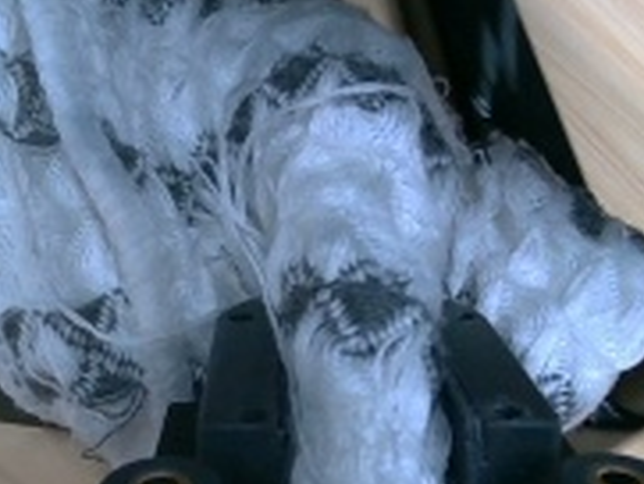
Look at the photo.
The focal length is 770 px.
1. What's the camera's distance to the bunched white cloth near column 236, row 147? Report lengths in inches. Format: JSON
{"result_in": 3.9}
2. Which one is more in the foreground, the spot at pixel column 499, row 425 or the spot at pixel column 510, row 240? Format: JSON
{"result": "spot at pixel column 499, row 425"}
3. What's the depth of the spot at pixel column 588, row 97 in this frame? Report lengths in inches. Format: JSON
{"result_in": 8.6}
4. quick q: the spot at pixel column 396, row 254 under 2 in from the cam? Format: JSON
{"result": false}
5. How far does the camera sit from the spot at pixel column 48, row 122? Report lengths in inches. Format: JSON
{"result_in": 3.9}
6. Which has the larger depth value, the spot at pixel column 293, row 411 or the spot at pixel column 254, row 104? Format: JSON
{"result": "spot at pixel column 254, row 104"}
